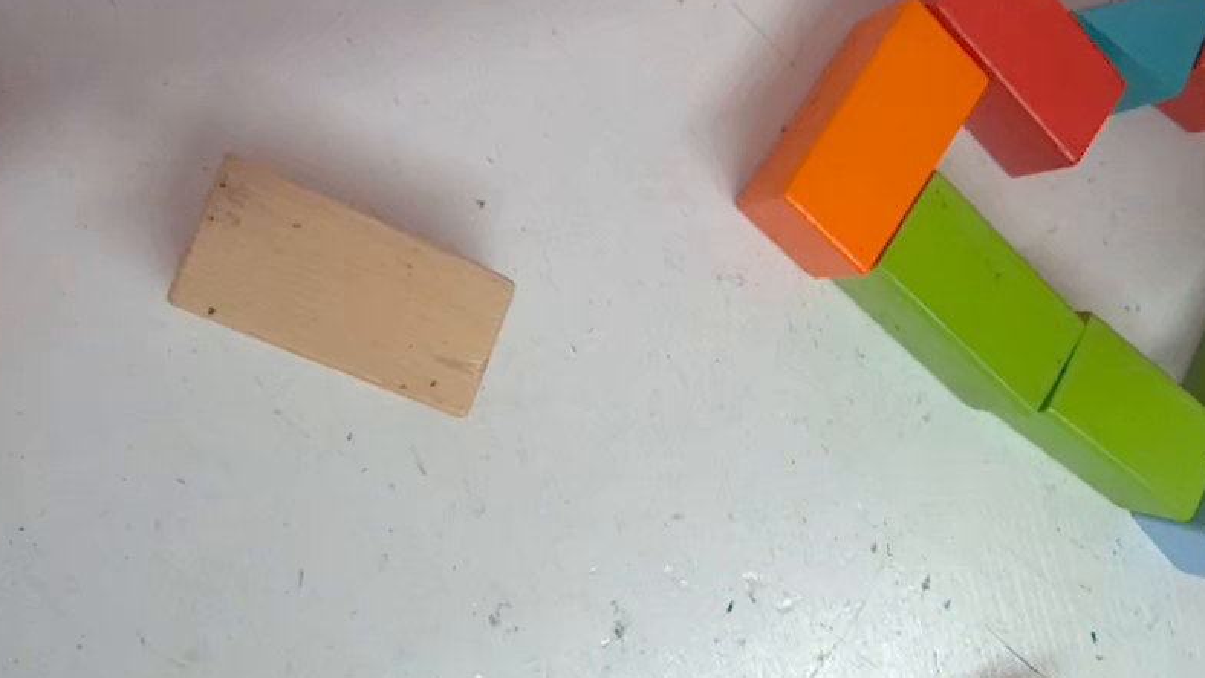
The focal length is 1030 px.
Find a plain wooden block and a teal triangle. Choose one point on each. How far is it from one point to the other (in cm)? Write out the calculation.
Plain wooden block: pixel (302, 270), depth: about 20.0 cm
Teal triangle: pixel (1149, 28), depth: about 27.7 cm
Gap across the image: about 20.7 cm
Depth gap = 27.7 - 20.0 = 7.7 cm
Distance = sqrt(gap across the image^2 + depth gap^2) = sqrt(20.7^2 + 7.7^2) = 22.1 cm
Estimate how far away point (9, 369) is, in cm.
20.6
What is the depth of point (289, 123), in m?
0.224
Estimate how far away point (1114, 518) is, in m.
0.316
